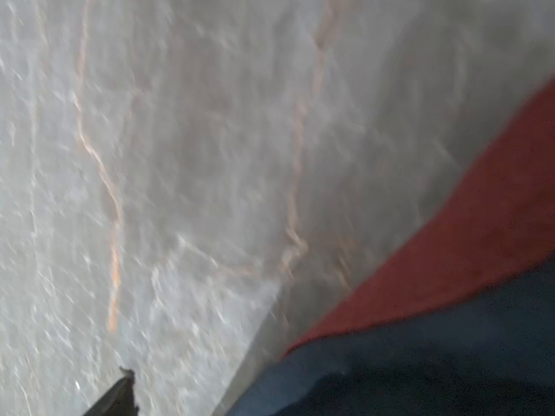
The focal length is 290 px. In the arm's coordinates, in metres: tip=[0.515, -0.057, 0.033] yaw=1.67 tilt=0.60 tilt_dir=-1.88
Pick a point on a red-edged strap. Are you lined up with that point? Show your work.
Red-edged strap: pixel (547, 194)
Where the gripper would land if it went straight down: (274, 354)
Gap right in the image ≈ 0.065 m
Gap up in the image ≈ 0.063 m
Image right, in the arm's axes = (cos(yaw), sin(yaw)) = (cos(1.67), sin(1.67)) = (-0.099, 0.995)
Image up, in the arm's axes = (-sin(yaw), cos(yaw)) = (-0.995, -0.099)
Move = gap right × image right + gap up × image up = 0.065 × (-0.099, 0.995) + 0.063 × (-0.995, -0.099) = (-0.069, 0.058) m
Goal = tip + move = (0.515, -0.057) + (-0.069, 0.058) = (0.446, 0.001) m
Length of the move = √((-0.069)² + 0.058²) = 0.090 m
Lined up (within 0.02 m)? 0.090 ≥ 0.02, so no
